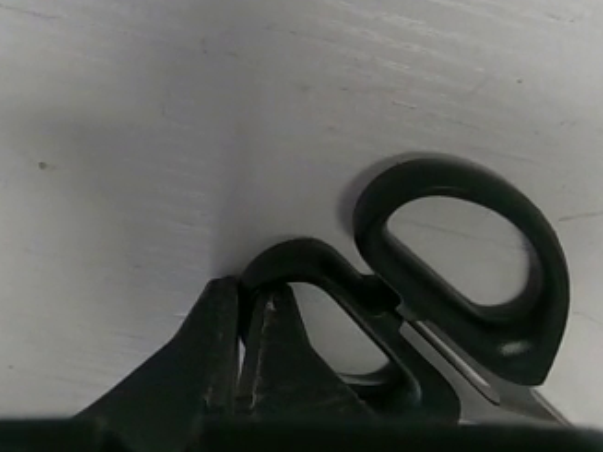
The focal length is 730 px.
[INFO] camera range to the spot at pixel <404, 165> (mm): 131
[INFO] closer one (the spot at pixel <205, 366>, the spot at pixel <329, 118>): spot at pixel <205, 366>
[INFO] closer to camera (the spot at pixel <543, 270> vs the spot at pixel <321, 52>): spot at pixel <321, 52>
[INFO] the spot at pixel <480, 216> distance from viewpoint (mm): 139
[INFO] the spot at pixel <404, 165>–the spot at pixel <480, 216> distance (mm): 20
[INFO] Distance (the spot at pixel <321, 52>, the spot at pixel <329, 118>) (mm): 12
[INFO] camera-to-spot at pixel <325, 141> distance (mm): 129
